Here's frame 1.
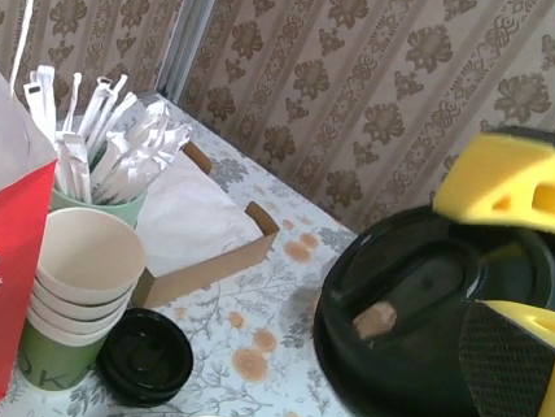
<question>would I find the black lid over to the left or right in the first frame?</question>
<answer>Left</answer>
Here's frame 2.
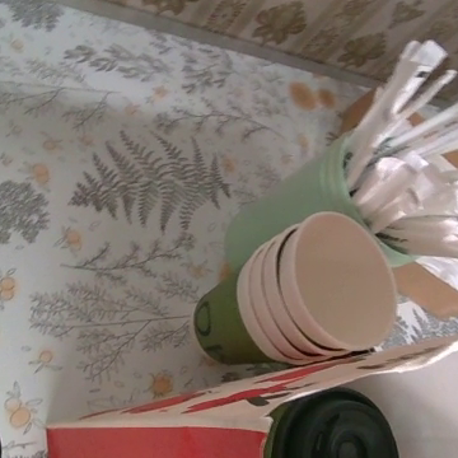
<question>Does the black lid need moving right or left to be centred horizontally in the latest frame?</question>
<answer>Left</answer>
